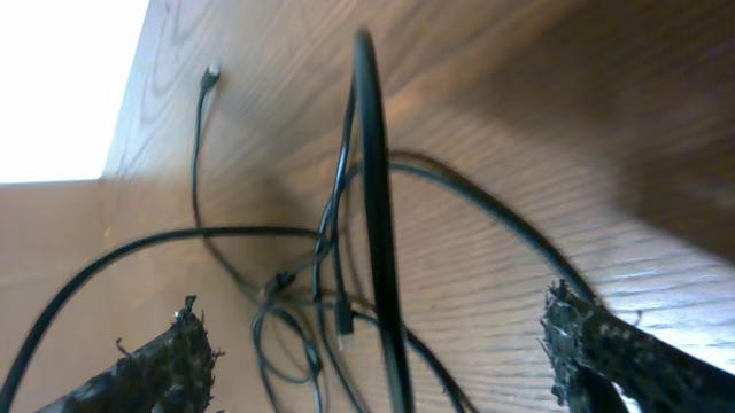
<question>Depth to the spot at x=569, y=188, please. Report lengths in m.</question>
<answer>0.131</answer>
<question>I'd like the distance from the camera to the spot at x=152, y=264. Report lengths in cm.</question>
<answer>59.7</answer>
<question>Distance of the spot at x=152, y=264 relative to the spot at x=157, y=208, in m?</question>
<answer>0.116</answer>
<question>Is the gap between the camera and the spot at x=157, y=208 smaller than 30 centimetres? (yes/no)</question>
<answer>no</answer>
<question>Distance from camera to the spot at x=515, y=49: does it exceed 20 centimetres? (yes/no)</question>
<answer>no</answer>
